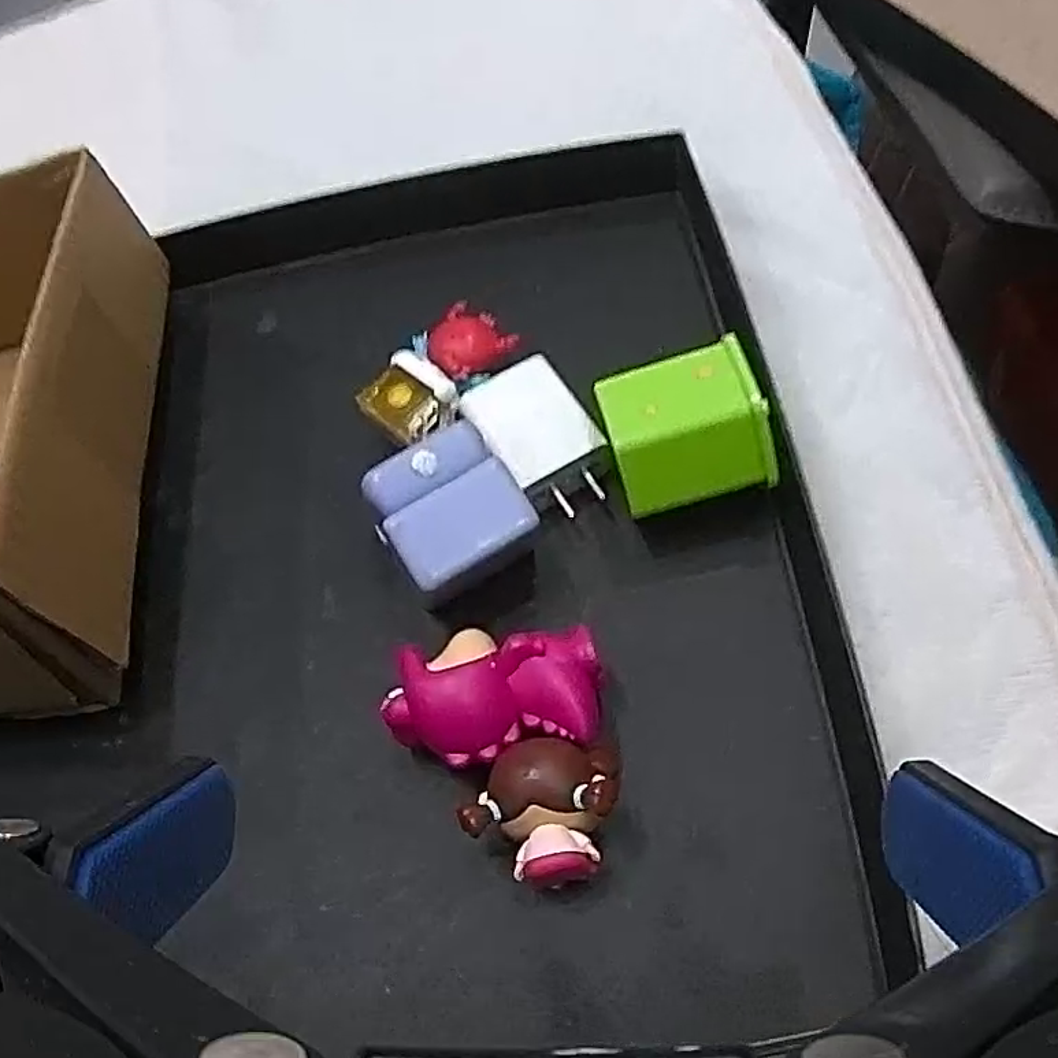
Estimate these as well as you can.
Q1. Would it be wrong to say the part of the black tray at x=735, y=912 is in the left half of the picture?
A1. yes

Q2. If this photo were cropped to just its right half, would most of the black tray at x=735, y=912 survive the crop?
A2. yes

